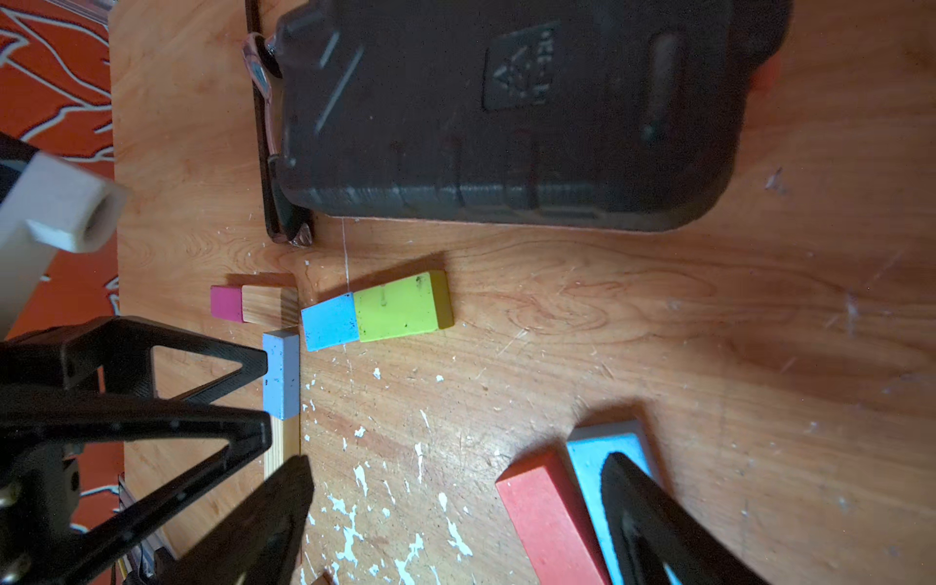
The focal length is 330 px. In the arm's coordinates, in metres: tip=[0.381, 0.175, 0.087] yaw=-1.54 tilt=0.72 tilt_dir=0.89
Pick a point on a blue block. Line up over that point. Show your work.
Blue block: at (588, 456)
Where the gripper would land: (543, 399)
Error right in the image ≈ 0.023 m
Error up in the image ≈ -0.014 m
Image right, in the arm's axes = (cos(yaw), sin(yaw)) = (cos(-1.54), sin(-1.54)) = (0.031, -1.000)
Image up, in the arm's axes = (-sin(yaw), cos(yaw)) = (1.000, 0.031)
Move = error right × image right + error up × image up = 0.023 × (0.031, -1.000) + (-0.014) × (1.000, 0.031) = (-0.013, -0.023) m
New position = tip + move = (0.381, 0.175) + (-0.013, -0.023) = (0.368, 0.152) m
Length of the move = √((-0.013)² + (-0.023)²) = 0.026 m
Lined up before the move (within 0.02 m)? 0.026 ≥ 0.02, so no
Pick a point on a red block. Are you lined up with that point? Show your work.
Red block: at (552, 522)
Where the gripper would land: (543, 399)
Error right in the image ≈ 0.010 m
Error up in the image ≈ -0.044 m
Image right, in the arm's axes = (cos(yaw), sin(yaw)) = (cos(-1.54), sin(-1.54)) = (0.031, -1.000)
Image up, in the arm's axes = (-sin(yaw), cos(yaw)) = (1.000, 0.031)
Move = error right × image right + error up × image up = 0.010 × (0.031, -1.000) + (-0.044) × (1.000, 0.031) = (-0.044, -0.011) m
New position = tip + move = (0.381, 0.175) + (-0.044, -0.011) = (0.337, 0.164) m
Length of the move = √((-0.044)² + (-0.011)²) = 0.045 m
Lined up (within 0.02 m)? 0.045 ≥ 0.02, so no
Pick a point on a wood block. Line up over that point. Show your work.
Wood block: at (261, 303)
Where the gripper would land: (543, 399)
Error right in the image ≈ -0.230 m
Error up in the image ≈ 0.032 m
Image right, in the arm's axes = (cos(yaw), sin(yaw)) = (cos(-1.54), sin(-1.54)) = (0.031, -1.000)
Image up, in the arm's axes = (-sin(yaw), cos(yaw)) = (1.000, 0.031)
Move = error right × image right + error up × image up = -0.230 × (0.031, -1.000) + 0.032 × (1.000, 0.031) = (0.025, 0.231) m
New position = tip + move = (0.381, 0.175) + (0.025, 0.231) = (0.406, 0.406) m
Length of the move = √(0.025² + 0.231²) = 0.232 m
Lined up before the move (within 0.02 m)? 0.232 ≥ 0.02, so no
